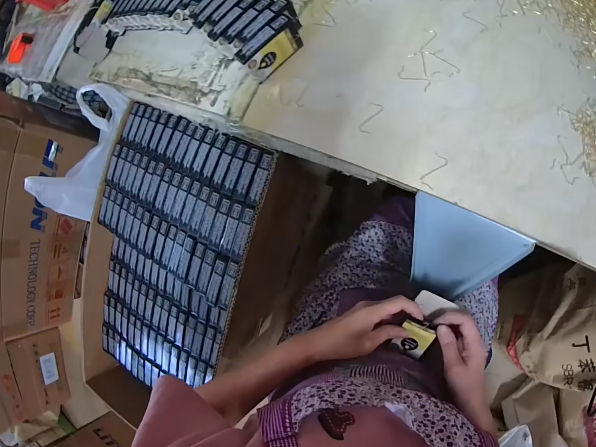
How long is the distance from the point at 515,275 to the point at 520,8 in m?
0.807

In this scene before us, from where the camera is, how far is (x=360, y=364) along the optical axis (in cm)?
34.8

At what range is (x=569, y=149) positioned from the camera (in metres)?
0.245

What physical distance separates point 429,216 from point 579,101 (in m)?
0.249

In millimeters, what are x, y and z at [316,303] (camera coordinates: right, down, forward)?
(26, 123, 471)

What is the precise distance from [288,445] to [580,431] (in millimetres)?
918

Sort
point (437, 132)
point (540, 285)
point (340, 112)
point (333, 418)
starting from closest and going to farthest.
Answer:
point (333, 418) < point (437, 132) < point (340, 112) < point (540, 285)

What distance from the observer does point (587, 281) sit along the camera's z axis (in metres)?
0.439

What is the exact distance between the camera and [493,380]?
2.663ft

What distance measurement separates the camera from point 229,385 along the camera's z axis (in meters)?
0.339

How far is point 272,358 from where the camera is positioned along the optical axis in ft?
1.132

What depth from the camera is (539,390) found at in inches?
27.20

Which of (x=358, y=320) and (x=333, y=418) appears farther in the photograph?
(x=358, y=320)

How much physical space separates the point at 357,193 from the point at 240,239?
67.1cm

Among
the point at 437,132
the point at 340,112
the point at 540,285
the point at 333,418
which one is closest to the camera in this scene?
the point at 333,418

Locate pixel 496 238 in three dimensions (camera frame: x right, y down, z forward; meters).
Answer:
(0.212, 0.017, 0.286)

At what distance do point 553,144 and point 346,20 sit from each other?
28.9cm

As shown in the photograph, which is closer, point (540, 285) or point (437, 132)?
point (437, 132)

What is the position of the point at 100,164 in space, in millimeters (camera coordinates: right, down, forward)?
(-351, -97, 457)

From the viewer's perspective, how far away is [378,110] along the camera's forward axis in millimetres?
311

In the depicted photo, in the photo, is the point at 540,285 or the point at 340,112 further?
the point at 540,285

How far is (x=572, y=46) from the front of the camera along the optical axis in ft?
0.768

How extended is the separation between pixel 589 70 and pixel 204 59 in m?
0.519
